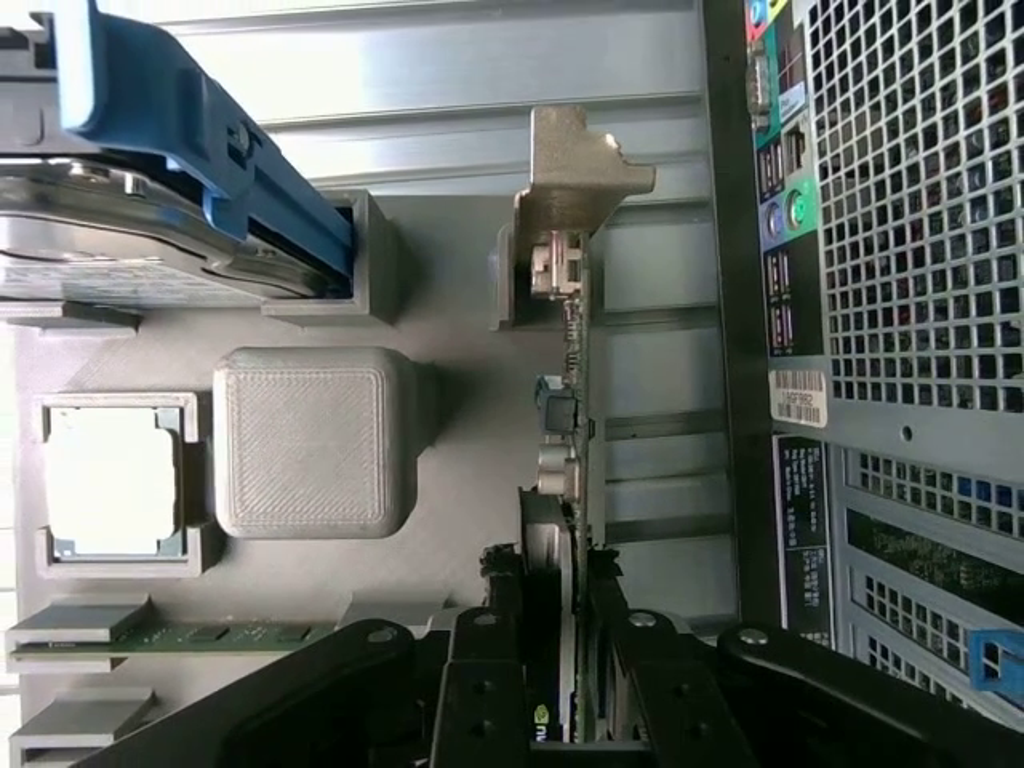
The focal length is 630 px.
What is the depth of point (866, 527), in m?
0.20
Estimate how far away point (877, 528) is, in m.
0.20
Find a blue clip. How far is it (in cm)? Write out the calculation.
Location: (994, 648)
Endpoints: (996, 631), (996, 692)
Size in pixels = 692 - 631 = 61 px
Physical size: about 1.1 cm
Depth = focal length * physical size / size in pixels = 630 * 1.1 / 61 = 11.4 cm
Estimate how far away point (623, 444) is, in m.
0.24
